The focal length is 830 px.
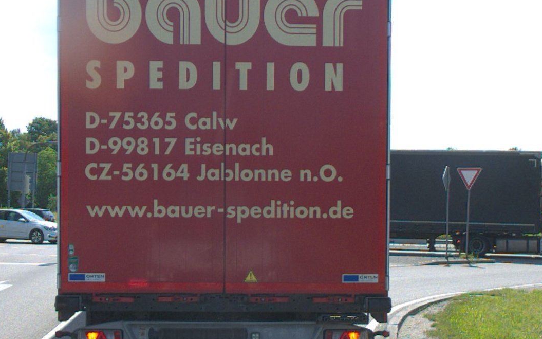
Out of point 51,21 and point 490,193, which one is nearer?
point 51,21

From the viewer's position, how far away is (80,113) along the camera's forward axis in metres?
6.23

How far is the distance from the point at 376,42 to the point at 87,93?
2.22 meters

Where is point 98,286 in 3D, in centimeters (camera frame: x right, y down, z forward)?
(-130, 84, 617)

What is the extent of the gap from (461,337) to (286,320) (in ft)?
11.8

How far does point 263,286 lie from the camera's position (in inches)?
247

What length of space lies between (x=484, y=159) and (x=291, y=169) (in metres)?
27.4

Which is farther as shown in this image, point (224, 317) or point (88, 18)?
point (224, 317)

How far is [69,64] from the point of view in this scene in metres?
6.21

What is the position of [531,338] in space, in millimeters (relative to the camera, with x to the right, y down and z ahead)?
(3844, 2381, 12375)

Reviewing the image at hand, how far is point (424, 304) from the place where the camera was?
14.6 m

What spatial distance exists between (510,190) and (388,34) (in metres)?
27.3

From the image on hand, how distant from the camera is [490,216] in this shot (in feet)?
107

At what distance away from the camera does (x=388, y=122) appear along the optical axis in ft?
21.0

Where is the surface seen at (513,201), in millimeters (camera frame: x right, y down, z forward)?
(9289, 1206, 32426)

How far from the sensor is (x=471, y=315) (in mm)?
13810

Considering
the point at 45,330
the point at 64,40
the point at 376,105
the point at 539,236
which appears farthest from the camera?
the point at 539,236

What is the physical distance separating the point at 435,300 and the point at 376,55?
9.98 meters

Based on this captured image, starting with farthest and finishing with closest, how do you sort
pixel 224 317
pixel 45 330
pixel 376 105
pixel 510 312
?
pixel 510 312 > pixel 45 330 > pixel 224 317 > pixel 376 105

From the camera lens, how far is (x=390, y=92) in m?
6.63

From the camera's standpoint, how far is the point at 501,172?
29365 mm

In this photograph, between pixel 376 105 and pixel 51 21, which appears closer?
pixel 51 21

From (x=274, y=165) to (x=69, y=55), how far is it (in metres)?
1.73
